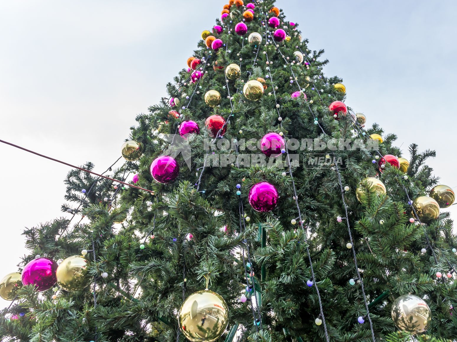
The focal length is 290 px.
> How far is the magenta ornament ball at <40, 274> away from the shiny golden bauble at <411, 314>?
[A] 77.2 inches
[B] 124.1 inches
A
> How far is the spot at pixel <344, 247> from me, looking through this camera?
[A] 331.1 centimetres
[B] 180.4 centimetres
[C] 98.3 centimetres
B
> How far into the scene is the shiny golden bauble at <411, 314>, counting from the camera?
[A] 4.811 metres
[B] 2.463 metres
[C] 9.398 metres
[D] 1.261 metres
D
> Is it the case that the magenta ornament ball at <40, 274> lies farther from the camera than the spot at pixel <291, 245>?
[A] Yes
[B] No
A
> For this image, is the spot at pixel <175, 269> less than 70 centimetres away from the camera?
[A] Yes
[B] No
B
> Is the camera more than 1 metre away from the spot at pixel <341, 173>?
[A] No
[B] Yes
B
